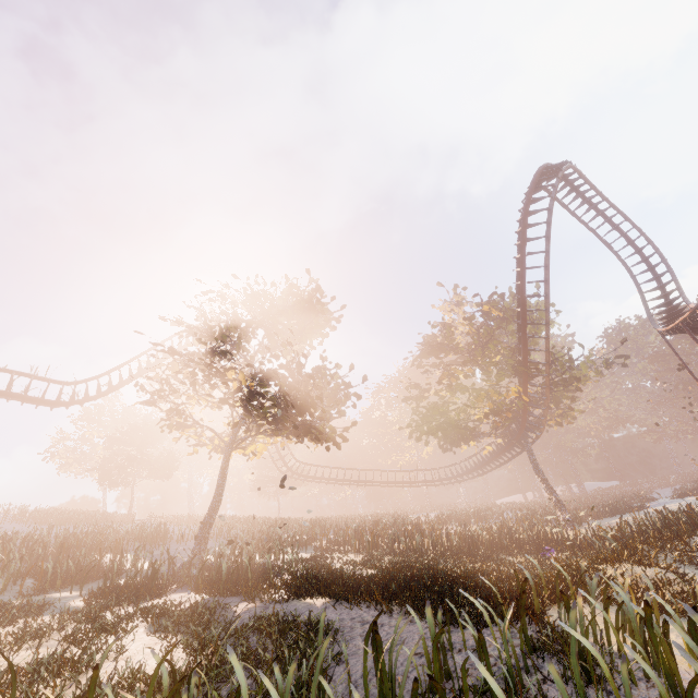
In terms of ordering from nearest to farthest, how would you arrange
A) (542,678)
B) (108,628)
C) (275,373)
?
(542,678), (108,628), (275,373)

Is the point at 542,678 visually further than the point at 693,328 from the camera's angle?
No

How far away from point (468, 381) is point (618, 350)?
41.6 meters

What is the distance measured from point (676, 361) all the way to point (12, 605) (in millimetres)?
85640

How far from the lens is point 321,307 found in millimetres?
21375

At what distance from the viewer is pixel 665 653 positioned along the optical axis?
4348 mm

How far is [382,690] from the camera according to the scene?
3.85m

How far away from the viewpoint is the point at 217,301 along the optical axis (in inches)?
777

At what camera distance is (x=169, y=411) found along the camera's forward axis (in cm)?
1678

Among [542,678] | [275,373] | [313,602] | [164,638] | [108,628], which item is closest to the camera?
[542,678]

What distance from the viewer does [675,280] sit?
24.7 meters

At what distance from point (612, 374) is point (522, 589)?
3148 inches

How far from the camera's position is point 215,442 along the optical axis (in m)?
21.0

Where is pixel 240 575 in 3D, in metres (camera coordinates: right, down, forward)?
(-3.94, 8.21, 12.66)

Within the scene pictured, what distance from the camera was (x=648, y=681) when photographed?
438 cm

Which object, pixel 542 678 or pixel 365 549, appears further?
pixel 365 549

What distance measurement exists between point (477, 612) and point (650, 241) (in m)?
30.8

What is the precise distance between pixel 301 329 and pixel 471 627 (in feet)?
55.5

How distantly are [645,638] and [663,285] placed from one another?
96.0 ft

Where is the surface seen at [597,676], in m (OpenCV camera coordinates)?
(3.06, 4.04, 4.30)

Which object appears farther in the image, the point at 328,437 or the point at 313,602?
the point at 328,437

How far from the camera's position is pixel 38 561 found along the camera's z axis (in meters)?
15.3

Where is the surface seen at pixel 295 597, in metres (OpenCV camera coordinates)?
(-1.66, 7.64, 10.75)
